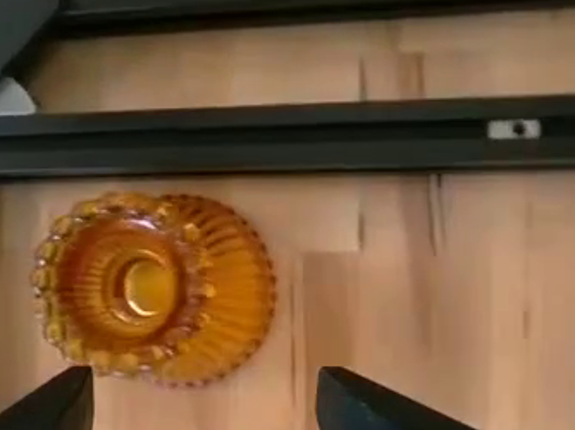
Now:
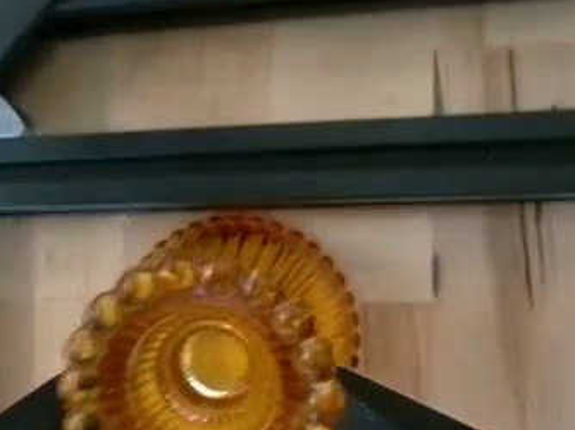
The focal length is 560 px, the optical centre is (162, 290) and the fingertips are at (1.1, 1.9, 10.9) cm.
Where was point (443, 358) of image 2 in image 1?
[366, 301]
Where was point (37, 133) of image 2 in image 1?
[45, 112]
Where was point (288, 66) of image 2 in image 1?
[245, 65]
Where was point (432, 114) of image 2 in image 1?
[359, 104]
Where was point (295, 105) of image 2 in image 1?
[250, 95]
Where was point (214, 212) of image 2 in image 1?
[189, 178]
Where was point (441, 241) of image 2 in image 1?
[366, 202]
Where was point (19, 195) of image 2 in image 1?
[31, 161]
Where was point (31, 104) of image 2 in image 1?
[40, 90]
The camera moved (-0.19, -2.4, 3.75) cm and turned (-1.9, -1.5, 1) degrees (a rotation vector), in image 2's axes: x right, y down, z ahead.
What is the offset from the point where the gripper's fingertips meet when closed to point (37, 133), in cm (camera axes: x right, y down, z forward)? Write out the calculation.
Match in image 1: (45, 112)
Lens distortion: small
Without the rotation = (45, 112) rotated by (1.9, 1.5, -1) degrees = (56, 94)
Disparity in y = 94 - 133 = -39 px
Pixels from centre = 94 - 290 = -196 px
Depth = (focal length * move down - pixels from centre * move ahead) / disparity = (560 * (-2.4) - (-196) * 3.75) / (-39) = (-1344 - (-735)) / (-39) = -609 / (-39) = 15.6 cm
Right of the camera = (x - centre x) * depth / focal length = (37 - 162) * 15.6 / 560 = -3.5 cm
Down from the camera = (y - centre y) * depth / focal length = (133 - 290) * 15.6 / 560 = -4.4 cm
Offset = (right, down, depth) - fingertips = (-3.5, -4.4, 15.6) - (1.1, 1.9, 10.9) = (-4.6, -6.3, 4.7) cm
Would the fingertips close on that exact spot? no
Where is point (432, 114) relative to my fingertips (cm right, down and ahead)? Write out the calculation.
Match in image 1: (359, 104)
Lens distortion: small
Without the rotation = (359, 104) rotated by (1.9, 1.5, -1) degrees = (375, 78)
Disparity in x = 375 - 432 = -57 px
Pixels from centre = 375 - 162 = 213 px
Depth = (focal length * move right - pixels from centre * move ahead) / disparity = (560 * (-0.19) - 213 * 3.75) / (-57) = (-106.4 - 798.75) / (-57) = -905.15 / (-57) = 15.9 cm
Right of the camera = (x - centre x) * depth / focal length = (432 - 162) * 15.9 / 560 = 7.7 cm
Down from the camera = (y - centre y) * depth / focal length = (114 - 290) * 15.9 / 560 = -5.0 cm
Offset = (right, down, depth) - fingertips = (7.7, -5.0, 15.9) - (1.1, 1.9, 10.9) = (6.6, -6.9, 5.0) cm
Would the fingertips close on that exact spot? no
